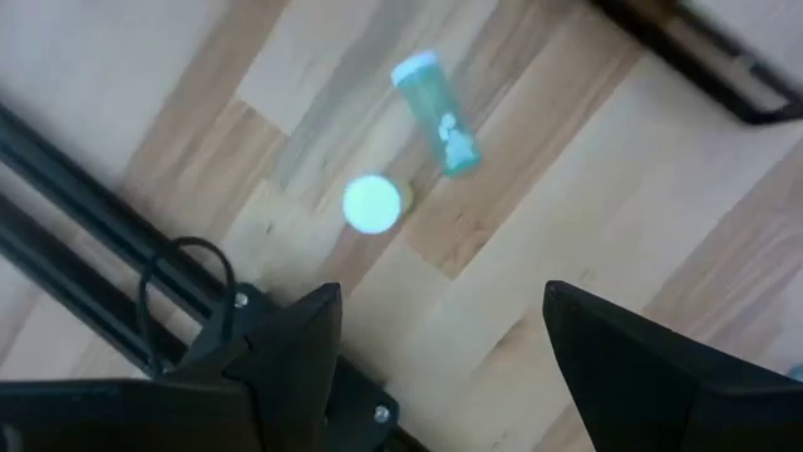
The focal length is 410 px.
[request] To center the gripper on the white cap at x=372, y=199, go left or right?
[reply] That's left.
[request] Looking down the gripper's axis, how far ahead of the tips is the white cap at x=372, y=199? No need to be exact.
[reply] Estimated 8 centimeters.
